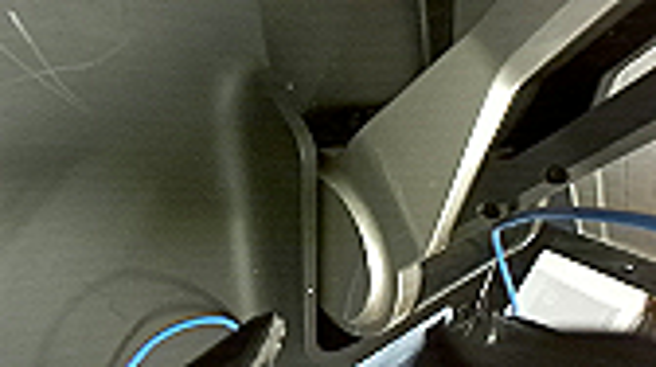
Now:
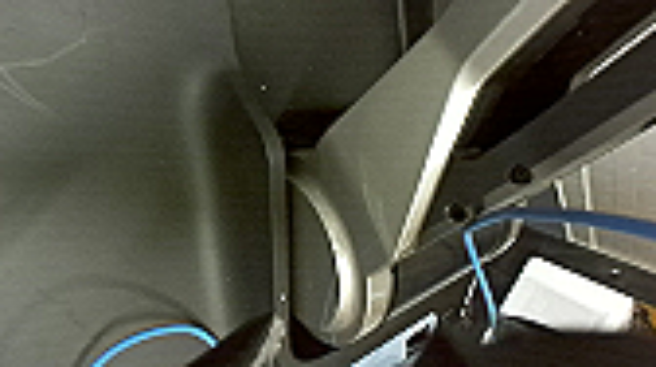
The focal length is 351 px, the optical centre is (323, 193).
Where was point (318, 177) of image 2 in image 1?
[348, 174]
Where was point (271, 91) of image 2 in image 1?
[298, 90]
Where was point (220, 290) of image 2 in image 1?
[250, 283]
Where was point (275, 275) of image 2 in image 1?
[304, 269]
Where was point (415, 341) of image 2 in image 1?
[432, 334]
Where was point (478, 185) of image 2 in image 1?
[512, 184]
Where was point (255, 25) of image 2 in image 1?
[281, 23]
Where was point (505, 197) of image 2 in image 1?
[539, 196]
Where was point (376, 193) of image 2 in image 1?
[407, 190]
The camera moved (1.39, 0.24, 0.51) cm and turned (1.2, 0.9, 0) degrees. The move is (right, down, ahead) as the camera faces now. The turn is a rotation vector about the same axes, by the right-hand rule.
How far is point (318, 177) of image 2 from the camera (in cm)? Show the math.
In image 1: (348, 174)
Lens distortion: small
Corrected for the turn = (348, 174) rotated by (-1.2, -0.9, 0) degrees = (342, 181)
Parallax in x = 342 − 318 = 24 px
Pixels from centre = 342 − 323 = 19 px
Depth = (focal length × move right − pixels from centre × move ahead) ÷ parallax = (351 × 1.39 − 19 × 0.51) ÷ 24 = (487.89 − 9.69) ÷ 24 = 478.2 ÷ 24 = 19.9 cm
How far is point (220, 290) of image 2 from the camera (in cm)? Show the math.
In image 1: (250, 283)
Lens distortion: small
Corrected for the turn = (250, 283) rotated by (-1.2, -0.9, 0) degrees = (244, 291)
Parallax in x = 244 − 220 = 24 px
Pixels from centre = 244 − 323 = -79 px
Depth = (focal length × move right − pixels from centre × move ahead) ÷ parallax = (351 × 1.39 − (-79) × 0.51) ÷ 24 = (487.89 − (-40.29)) ÷ 24 = 528.18 ÷ 24 = 22.0 cm
